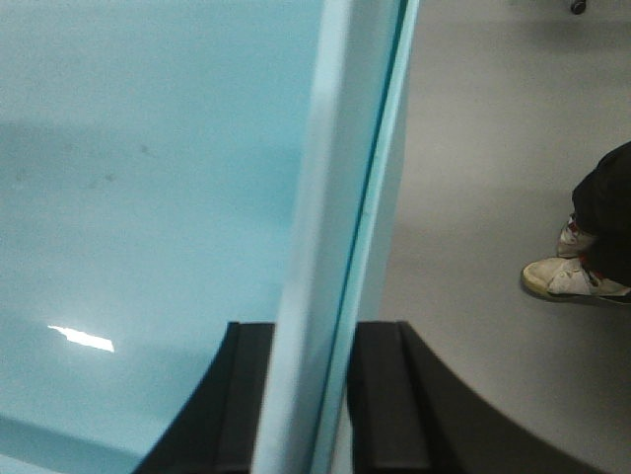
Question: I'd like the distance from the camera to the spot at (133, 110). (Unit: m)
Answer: Around 0.215m

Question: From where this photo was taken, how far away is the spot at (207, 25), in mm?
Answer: Around 213mm

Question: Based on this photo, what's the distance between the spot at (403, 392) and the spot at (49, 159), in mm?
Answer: Around 200mm

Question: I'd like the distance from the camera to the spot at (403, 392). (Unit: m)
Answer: Around 0.090m

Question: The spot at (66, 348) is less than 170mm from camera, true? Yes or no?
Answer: No

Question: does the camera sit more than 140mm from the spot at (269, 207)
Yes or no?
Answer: Yes

